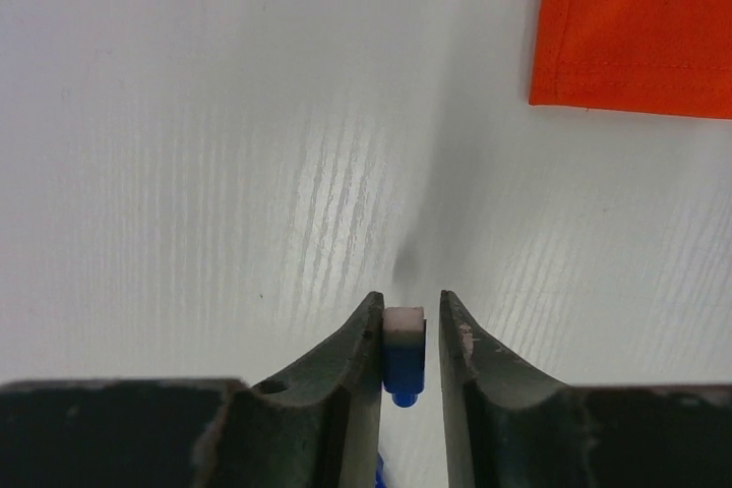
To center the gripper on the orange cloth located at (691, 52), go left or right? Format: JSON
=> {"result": "right"}
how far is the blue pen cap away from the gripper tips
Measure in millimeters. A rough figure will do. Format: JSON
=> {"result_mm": 24}
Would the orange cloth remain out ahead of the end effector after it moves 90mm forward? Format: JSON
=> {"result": false}
